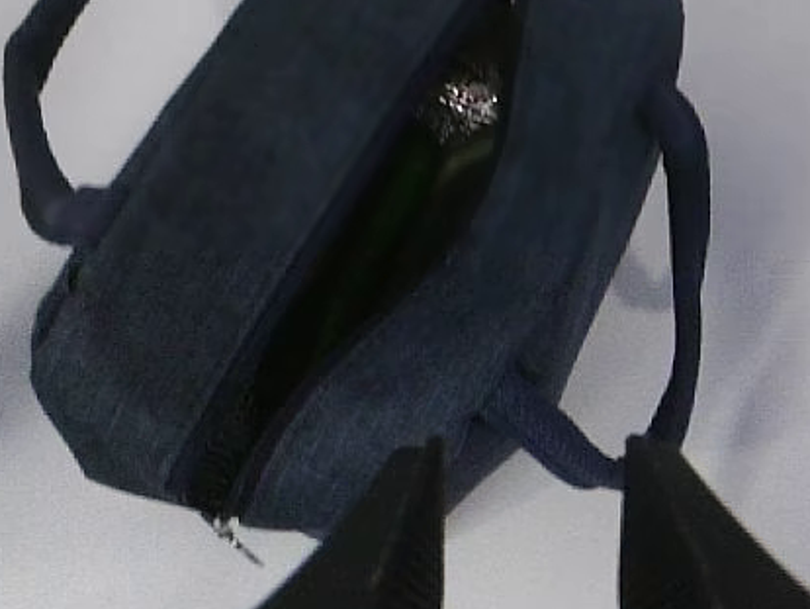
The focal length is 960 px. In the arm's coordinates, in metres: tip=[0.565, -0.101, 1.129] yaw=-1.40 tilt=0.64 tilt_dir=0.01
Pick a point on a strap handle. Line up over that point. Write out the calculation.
Strap handle: pixel (69, 216)
Going straight down, the gripper lands at: (434, 509)
Error right in the picture ≈ -0.108 m
Error up in the picture ≈ 0.081 m
Picture right, in the arm's axes = (cos(yaw), sin(yaw)) = (cos(-1.40), sin(-1.40)) = (0.170, -0.985)
Picture up, in the arm's axes = (-sin(yaw), cos(yaw)) = (0.985, 0.170)
Move = error right × picture right + error up × picture up = -0.108 × (0.170, -0.985) + 0.081 × (0.985, 0.170) = (0.061, 0.120) m
New position = tip + move = (0.565, -0.101) + (0.061, 0.120) = (0.626, 0.019) m
Distance to move = √(0.061² + 0.120²) = 0.135 m
Already lined up (within 0.02 m)? 0.135 ≥ 0.02, so no
